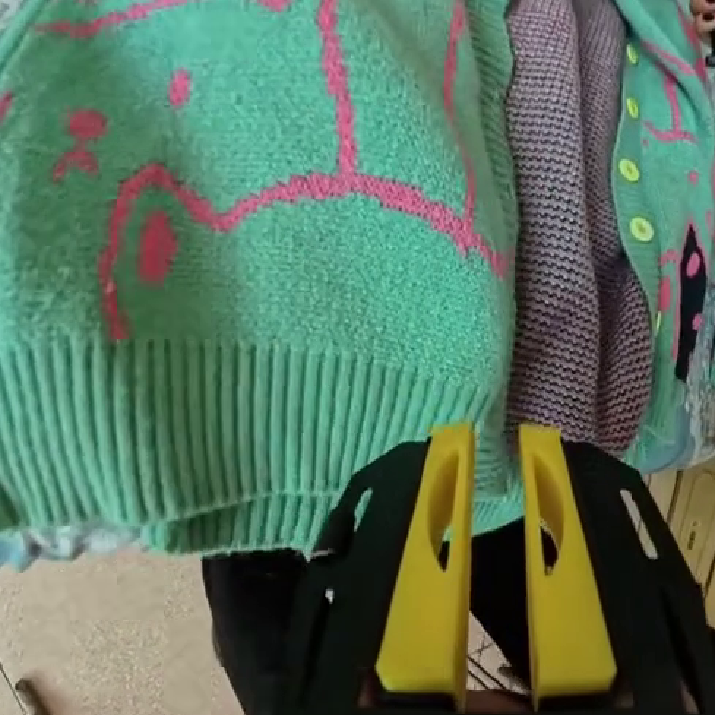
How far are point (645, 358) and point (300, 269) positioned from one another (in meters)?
0.26

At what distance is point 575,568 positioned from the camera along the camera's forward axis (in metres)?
0.06

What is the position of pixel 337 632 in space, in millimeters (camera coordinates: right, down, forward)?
(-7, 48, 64)

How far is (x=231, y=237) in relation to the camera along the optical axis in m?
0.15

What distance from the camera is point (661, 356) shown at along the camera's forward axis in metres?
0.28

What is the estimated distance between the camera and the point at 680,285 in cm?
29.2

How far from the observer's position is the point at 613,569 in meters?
0.06

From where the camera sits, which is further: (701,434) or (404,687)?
(701,434)

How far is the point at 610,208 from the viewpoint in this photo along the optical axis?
0.924 ft

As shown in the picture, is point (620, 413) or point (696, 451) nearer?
point (620, 413)

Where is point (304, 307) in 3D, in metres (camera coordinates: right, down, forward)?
(-0.020, -0.019, 0.160)

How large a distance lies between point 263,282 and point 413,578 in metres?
0.12

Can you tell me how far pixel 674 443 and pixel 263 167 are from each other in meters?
0.56

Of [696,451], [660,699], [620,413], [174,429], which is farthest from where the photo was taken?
[696,451]

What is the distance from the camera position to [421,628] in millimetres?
62

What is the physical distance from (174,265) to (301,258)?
4.7 cm

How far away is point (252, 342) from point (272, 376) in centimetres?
1.5

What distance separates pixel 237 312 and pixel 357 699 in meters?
0.13

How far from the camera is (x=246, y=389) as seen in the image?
0.16m

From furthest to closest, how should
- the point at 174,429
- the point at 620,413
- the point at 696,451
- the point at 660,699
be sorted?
the point at 696,451 → the point at 620,413 → the point at 174,429 → the point at 660,699

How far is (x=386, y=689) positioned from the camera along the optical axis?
0.178ft

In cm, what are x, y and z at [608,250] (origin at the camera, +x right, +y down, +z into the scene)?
(19.0, -9.4, 28.3)
